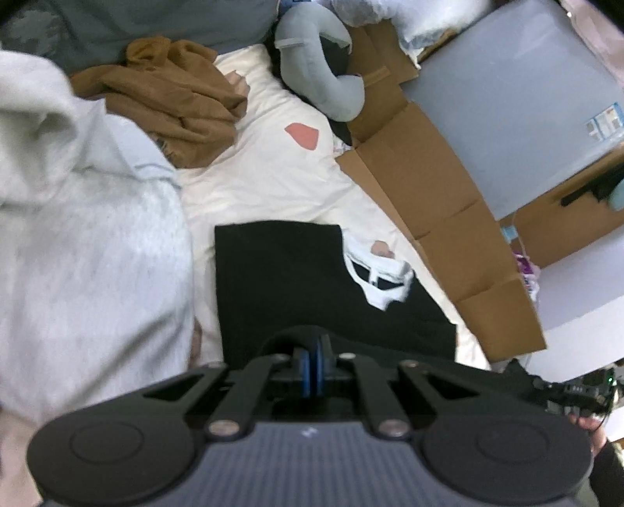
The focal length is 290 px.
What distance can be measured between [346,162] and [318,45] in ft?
1.015

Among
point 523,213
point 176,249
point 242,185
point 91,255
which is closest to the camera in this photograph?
point 91,255

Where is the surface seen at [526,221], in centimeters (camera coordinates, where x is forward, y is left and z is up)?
(77.2, -73.9, 18.4)

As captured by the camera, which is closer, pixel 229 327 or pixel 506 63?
pixel 229 327

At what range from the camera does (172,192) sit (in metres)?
0.248

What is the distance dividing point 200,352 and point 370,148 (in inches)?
25.88

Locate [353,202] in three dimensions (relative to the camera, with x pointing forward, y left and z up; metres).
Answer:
(0.554, -0.086, 0.143)

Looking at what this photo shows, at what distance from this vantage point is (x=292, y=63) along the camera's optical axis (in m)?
0.418

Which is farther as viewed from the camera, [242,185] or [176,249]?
[242,185]

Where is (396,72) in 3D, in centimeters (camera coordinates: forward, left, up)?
(54.8, -20.7, 48.8)

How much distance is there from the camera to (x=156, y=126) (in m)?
0.253

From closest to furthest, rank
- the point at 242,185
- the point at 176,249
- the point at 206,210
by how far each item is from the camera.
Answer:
the point at 176,249 < the point at 206,210 < the point at 242,185

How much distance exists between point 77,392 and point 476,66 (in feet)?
2.871

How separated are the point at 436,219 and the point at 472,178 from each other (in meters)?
0.149

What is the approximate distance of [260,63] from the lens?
0.431 metres

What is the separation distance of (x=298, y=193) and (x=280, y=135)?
0.347 ft

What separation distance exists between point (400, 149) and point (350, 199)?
0.251m

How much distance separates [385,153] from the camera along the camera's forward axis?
68.9 centimetres

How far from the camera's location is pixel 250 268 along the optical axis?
328 millimetres

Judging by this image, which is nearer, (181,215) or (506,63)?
(181,215)

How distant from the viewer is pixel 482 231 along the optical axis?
624 mm

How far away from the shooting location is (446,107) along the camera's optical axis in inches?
22.66

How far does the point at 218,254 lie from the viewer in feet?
1.053
